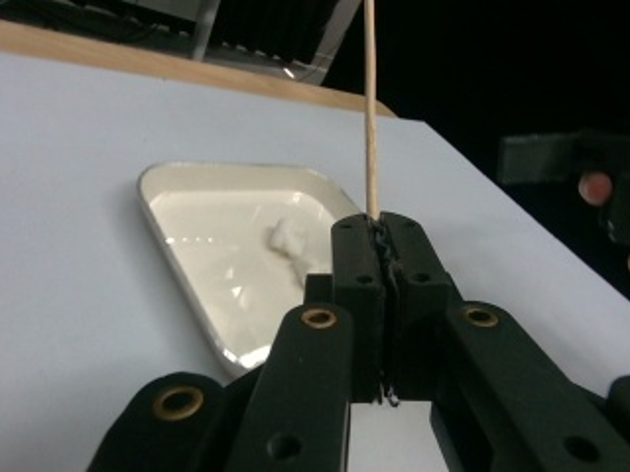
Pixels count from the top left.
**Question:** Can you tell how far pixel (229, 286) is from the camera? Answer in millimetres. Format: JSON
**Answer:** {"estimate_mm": 227}

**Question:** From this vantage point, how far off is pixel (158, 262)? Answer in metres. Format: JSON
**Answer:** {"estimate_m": 0.221}

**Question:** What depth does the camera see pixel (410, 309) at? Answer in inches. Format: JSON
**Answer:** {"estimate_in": 3.1}

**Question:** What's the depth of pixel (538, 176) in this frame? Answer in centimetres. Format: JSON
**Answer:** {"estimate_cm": 23.2}

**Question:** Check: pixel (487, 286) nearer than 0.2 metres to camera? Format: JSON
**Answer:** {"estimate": false}

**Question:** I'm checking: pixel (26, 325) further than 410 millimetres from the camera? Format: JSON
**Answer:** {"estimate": false}

